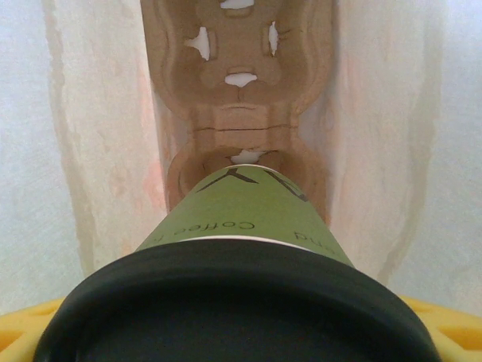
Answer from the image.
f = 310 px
### Where in the image can you see a black lid?
x=235, y=319

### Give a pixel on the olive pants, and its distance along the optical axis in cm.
no olive pants in this image

